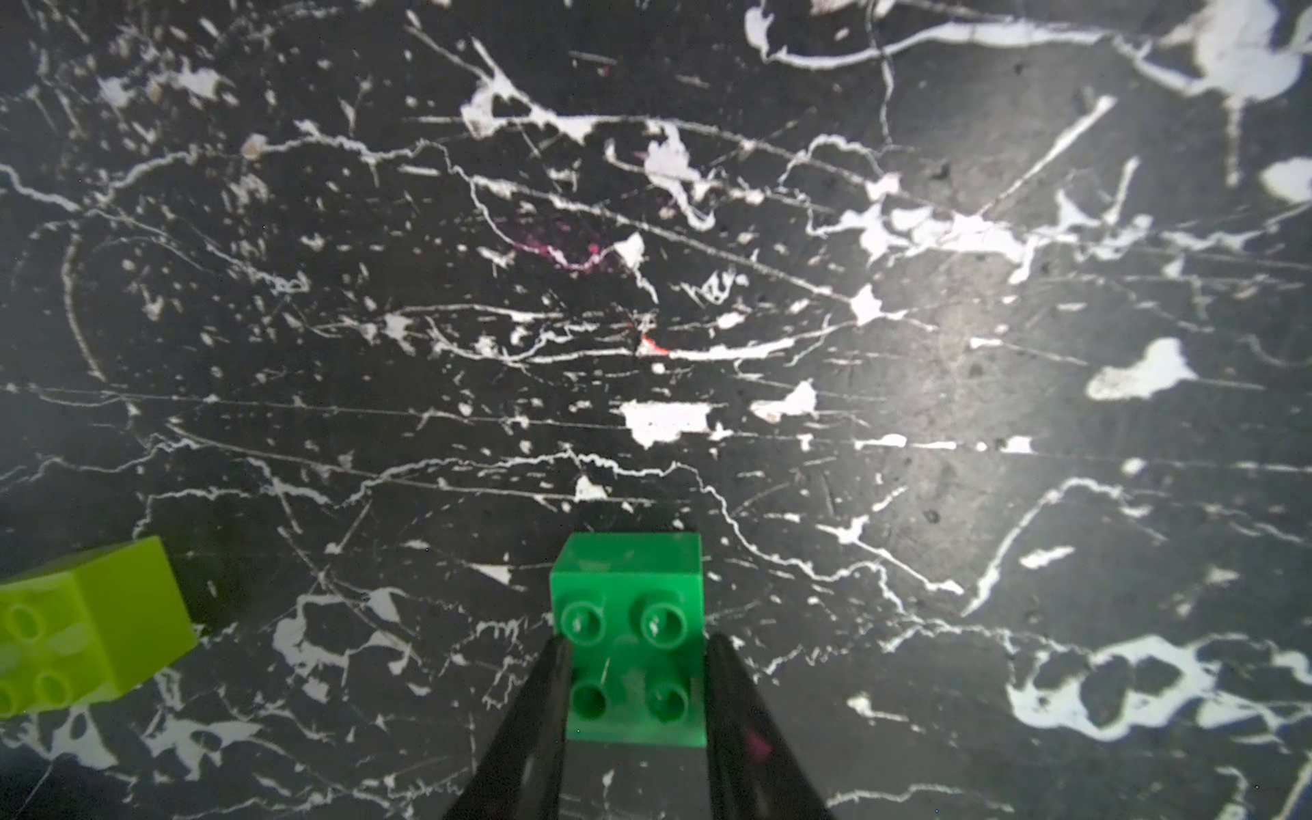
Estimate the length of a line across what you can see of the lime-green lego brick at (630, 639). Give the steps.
True span ≈ 2.6 cm
Edge pixels: (571, 640), (704, 639)
Span in pixels = √((704 - 571)² + (640 - 639)²) = 133 px
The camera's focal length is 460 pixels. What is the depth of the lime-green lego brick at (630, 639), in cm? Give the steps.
Depth = focal length · true span / span in pixels = 460 · 2.6 / 133 = 9.0 cm
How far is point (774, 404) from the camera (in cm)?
10.3
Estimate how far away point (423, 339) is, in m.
0.109
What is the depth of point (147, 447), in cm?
12.0
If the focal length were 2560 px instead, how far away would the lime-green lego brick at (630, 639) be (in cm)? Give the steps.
Depth = focal length · true span / span in pixels = 2560 · 2.6 / 133 = 50.0 cm
